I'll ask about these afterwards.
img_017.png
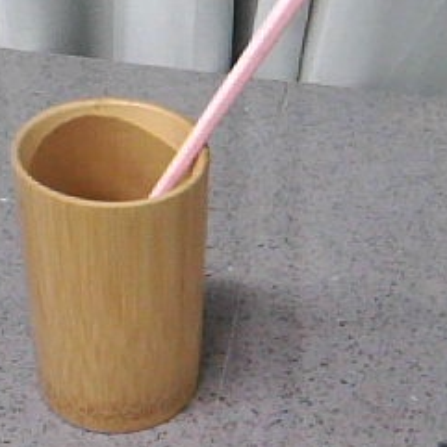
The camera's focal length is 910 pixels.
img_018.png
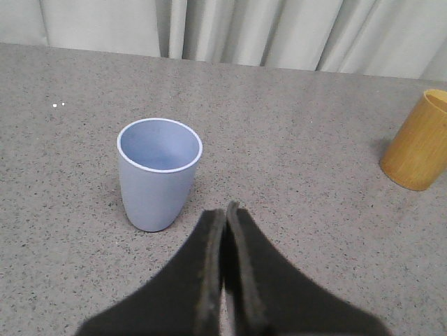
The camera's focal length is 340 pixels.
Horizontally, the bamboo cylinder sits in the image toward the right.
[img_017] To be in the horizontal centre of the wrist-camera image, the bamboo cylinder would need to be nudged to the right.
